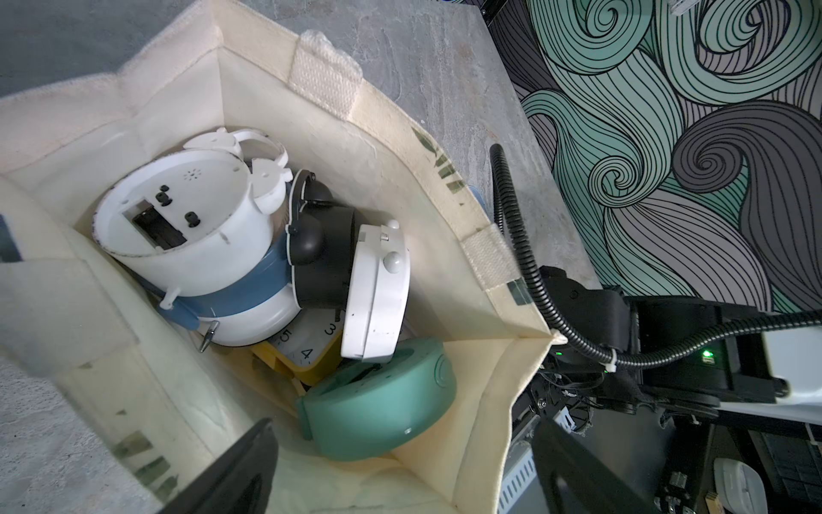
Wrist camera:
Which way is the bag at (489, 400), left or right of the gripper jaws?
=> right
16 cm forward along the gripper axis — would that still leave it short of the bag at (489, 400)? True or false?
=> false
